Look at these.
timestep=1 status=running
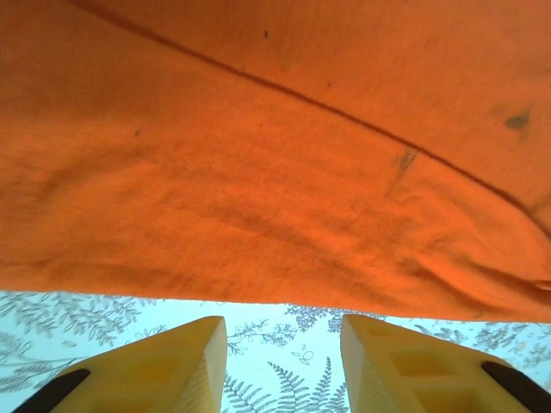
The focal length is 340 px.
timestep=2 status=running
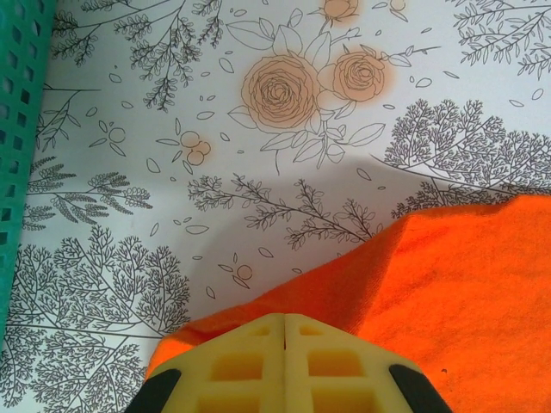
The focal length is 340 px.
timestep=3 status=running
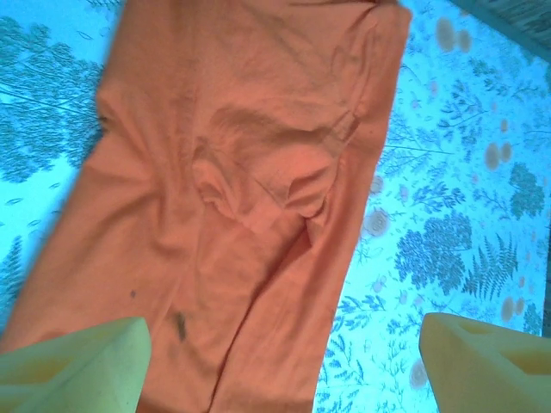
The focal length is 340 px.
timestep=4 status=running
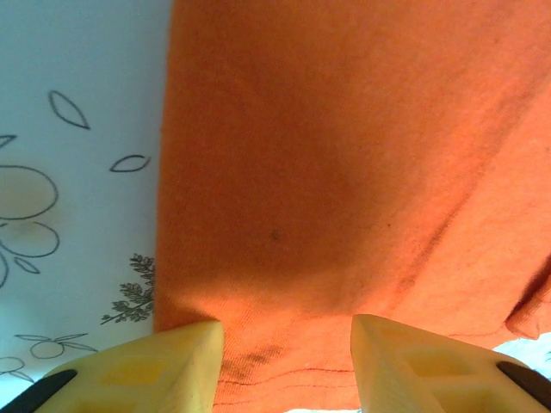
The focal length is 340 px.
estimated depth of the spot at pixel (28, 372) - 0.08 m.
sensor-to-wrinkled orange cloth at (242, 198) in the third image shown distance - 0.25 m.
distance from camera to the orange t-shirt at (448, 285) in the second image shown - 0.17 m.
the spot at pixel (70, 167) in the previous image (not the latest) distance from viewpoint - 0.20 m.
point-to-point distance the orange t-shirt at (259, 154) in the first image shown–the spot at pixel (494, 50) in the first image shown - 0.15 m.
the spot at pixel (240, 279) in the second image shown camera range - 0.17 m.
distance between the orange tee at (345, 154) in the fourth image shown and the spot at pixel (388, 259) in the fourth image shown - 0.04 m.
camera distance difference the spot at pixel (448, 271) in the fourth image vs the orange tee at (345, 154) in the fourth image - 0.03 m.
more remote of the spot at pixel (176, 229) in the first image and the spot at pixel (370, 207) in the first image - The spot at pixel (370, 207) in the first image.
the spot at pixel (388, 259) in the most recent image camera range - 0.09 m.
